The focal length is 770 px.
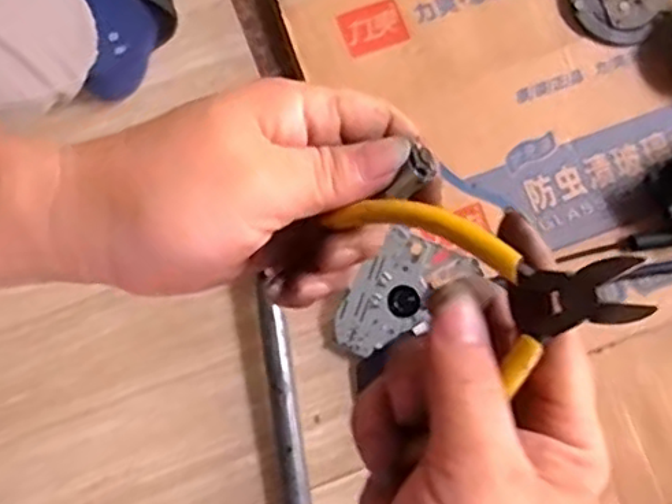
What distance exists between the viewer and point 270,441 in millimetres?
722

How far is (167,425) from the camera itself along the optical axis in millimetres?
733

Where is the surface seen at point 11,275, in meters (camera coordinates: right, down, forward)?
(-0.117, 0.009, 0.286)

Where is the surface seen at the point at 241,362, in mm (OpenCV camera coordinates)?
(-89, 105, 735)

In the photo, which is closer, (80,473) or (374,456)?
(374,456)

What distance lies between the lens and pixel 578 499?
0.230m

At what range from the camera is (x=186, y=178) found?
0.809 feet

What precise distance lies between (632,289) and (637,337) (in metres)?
0.047

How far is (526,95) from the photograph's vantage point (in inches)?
29.34

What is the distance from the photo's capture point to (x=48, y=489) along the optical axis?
0.732 m

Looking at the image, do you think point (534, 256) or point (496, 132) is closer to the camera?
point (534, 256)

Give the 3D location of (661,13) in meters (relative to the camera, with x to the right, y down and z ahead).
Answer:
(0.323, -0.237, 0.743)

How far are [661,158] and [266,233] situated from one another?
1.914 feet

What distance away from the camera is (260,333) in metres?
0.733

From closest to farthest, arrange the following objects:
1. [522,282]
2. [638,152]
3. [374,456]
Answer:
[522,282], [374,456], [638,152]

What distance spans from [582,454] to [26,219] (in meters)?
0.193

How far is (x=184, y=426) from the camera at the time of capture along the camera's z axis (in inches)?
28.78

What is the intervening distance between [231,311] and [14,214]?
19.27 inches

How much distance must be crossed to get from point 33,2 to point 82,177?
33.3 cm

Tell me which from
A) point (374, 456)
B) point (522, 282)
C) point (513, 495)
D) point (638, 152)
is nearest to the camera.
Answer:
point (513, 495)

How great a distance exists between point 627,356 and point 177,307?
0.431 metres

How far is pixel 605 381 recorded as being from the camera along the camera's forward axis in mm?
699

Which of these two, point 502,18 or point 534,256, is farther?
point 502,18
